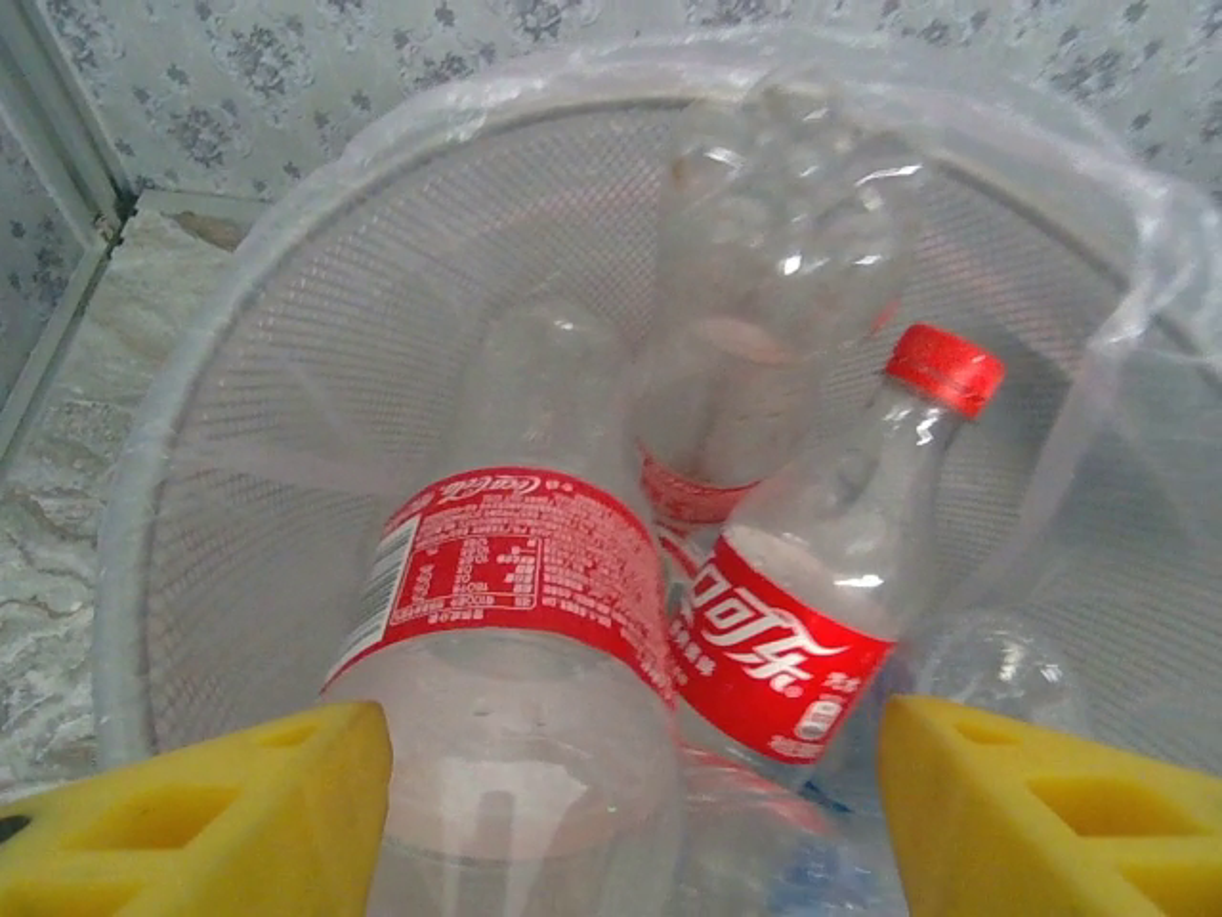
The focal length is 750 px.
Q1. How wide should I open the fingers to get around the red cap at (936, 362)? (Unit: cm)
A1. Approximately 1.8 centimetres.

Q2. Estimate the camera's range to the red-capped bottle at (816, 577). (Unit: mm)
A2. Roughly 211 millimetres from the viewpoint.

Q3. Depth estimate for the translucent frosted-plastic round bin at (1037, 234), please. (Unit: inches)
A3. Approximately 8.0 inches.

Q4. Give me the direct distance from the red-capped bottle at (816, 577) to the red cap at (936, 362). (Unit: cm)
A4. I'd say 6.9 centimetres.

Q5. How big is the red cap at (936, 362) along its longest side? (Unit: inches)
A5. close to 1.1 inches

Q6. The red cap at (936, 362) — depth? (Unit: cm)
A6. Looks like 20.6 centimetres.

